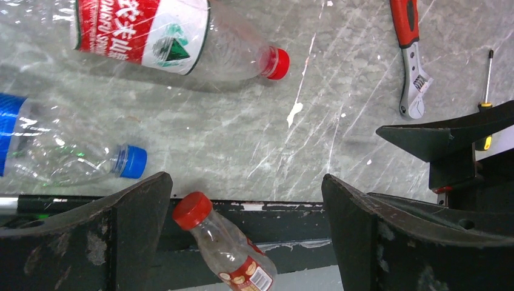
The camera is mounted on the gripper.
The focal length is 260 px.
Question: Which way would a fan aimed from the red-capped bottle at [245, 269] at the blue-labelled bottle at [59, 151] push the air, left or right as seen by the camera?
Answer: Left

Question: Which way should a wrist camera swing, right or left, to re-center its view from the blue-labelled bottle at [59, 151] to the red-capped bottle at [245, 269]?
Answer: Right

